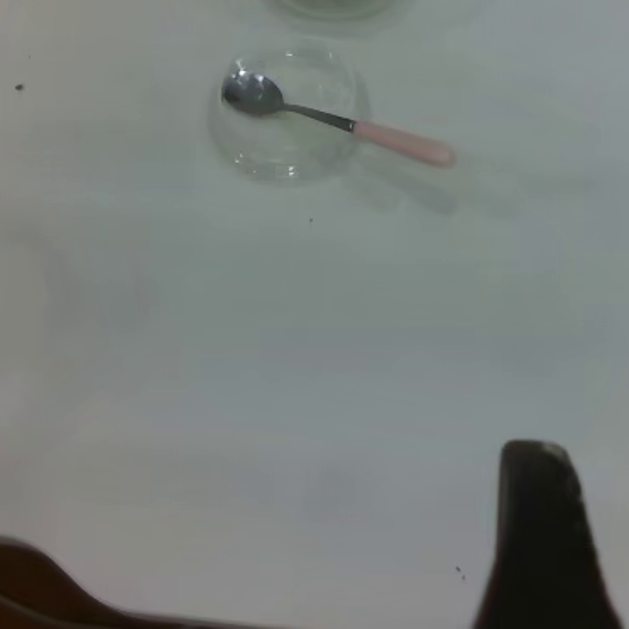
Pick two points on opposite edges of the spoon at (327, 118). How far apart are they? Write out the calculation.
Real size ≈ 13.3 cm
Edge pixels: (224, 84), (453, 160)
Apparent size = sqrt((453 - 224)^2 + (160 - 84)^2) = 241 px
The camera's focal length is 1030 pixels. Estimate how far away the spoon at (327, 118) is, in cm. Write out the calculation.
Distance = focal length * real size / apparent size = 1030 * 13.3 / 241 = 56.8 cm
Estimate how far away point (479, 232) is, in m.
0.520
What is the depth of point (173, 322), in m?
0.502
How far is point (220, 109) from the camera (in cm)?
56.1
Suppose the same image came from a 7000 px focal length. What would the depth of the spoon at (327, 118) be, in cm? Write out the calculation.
Distance = focal length * real size / apparent size = 7000 * 13.3 / 241 = 386.3 cm
